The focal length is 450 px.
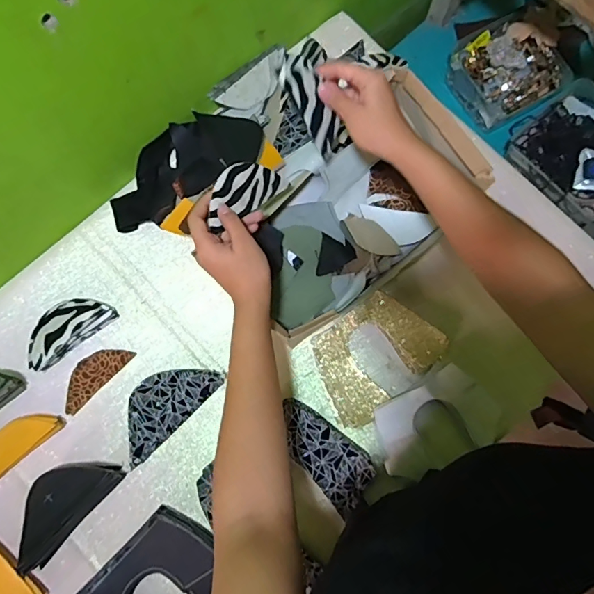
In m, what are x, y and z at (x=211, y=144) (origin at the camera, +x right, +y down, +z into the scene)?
(-0.117, -0.209, 0.609)

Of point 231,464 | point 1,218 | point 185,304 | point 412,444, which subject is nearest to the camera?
point 231,464

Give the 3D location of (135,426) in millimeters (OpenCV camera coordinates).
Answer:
(-206, 165, 568)

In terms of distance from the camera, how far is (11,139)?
42.1 cm

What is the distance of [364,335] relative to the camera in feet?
1.98

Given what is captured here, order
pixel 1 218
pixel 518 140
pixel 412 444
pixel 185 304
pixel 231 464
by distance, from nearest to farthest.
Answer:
pixel 231 464 < pixel 1 218 < pixel 412 444 < pixel 185 304 < pixel 518 140

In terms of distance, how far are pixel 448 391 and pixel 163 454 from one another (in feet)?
1.23

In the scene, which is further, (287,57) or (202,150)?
(287,57)

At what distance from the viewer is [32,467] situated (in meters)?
0.57

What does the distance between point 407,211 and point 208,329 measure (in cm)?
30.8

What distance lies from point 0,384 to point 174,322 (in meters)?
0.21

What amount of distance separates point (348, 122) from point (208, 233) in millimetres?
180

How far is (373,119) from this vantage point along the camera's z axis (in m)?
0.43

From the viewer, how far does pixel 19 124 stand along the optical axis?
16.40 inches

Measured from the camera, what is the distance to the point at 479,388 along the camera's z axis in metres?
0.57

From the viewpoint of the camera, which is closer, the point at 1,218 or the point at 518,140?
the point at 1,218

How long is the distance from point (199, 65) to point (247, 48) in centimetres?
8.6

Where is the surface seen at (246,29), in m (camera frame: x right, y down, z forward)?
(-0.065, -0.347, 0.577)

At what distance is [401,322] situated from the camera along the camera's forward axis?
59.5 cm

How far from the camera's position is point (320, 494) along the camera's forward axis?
0.56 metres

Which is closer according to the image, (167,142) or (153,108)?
(153,108)

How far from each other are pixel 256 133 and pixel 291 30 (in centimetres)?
17.7

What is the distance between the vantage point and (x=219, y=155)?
1.977 feet
